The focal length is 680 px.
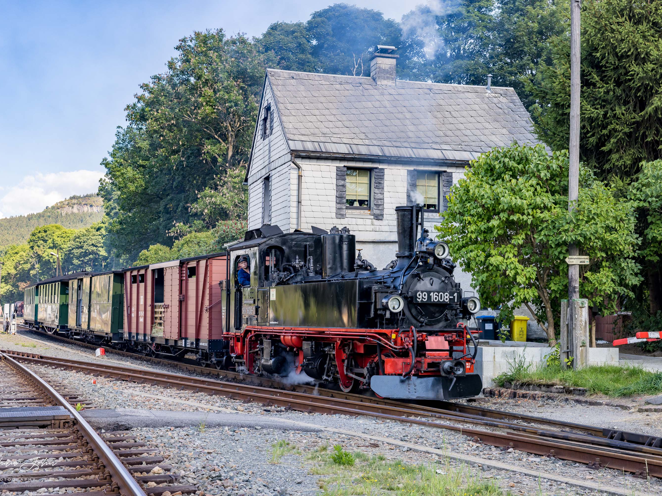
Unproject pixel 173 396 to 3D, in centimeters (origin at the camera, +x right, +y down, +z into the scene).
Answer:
(-264, 248, 1141)

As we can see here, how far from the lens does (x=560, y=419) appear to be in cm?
926

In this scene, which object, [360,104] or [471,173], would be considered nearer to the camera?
[471,173]

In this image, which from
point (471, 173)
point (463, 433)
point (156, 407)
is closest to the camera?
point (463, 433)

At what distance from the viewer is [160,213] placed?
162 ft

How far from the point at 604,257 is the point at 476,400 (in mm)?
3918

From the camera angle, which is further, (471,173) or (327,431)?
(471,173)

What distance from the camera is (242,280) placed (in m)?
14.0

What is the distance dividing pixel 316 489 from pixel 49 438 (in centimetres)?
337

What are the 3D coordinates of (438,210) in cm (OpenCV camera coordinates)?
(321, -114, 2050)

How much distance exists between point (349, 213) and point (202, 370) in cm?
649

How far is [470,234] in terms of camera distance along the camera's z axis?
13.3m

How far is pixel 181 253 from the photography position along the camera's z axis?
35.6 meters

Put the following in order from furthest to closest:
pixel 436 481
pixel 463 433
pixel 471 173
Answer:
pixel 471 173
pixel 463 433
pixel 436 481

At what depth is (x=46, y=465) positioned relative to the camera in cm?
607

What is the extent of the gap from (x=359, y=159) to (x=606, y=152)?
22.4 feet

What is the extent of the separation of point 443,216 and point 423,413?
19.0ft

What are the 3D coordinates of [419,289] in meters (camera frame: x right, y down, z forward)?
(1.32, 0.62, 10.19)

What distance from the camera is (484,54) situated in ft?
127

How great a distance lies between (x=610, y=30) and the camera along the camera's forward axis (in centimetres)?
1523

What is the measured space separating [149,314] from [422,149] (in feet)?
31.0

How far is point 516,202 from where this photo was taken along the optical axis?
12.5 meters
